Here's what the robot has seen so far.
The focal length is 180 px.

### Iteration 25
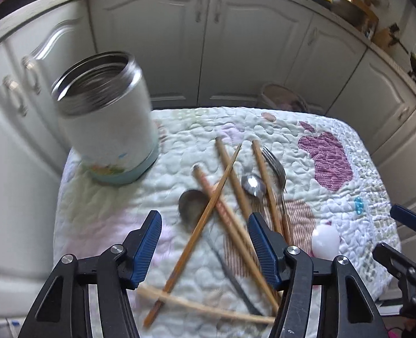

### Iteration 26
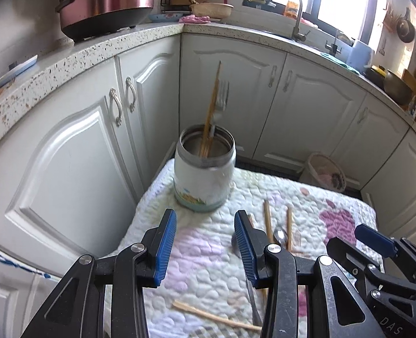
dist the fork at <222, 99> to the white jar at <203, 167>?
Measured in 3D, the distance from the fork at <222, 99> to the white jar at <203, 167> is 4.8 inches.
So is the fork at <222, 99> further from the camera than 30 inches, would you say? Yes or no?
No
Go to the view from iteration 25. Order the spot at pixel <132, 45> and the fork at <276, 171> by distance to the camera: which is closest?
Comparing the spot at pixel <132, 45> and the fork at <276, 171>, the smaller distance from the camera belongs to the fork at <276, 171>.
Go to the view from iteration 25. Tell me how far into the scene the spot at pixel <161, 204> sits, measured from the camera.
Relative to the camera, the spot at pixel <161, 204> sits at a depth of 7.6 inches.
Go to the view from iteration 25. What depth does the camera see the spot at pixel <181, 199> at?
The depth of the spot at pixel <181, 199> is 7.2 inches.
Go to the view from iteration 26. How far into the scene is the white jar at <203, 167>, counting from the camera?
The range from the camera to the white jar at <203, 167> is 9.5 inches.
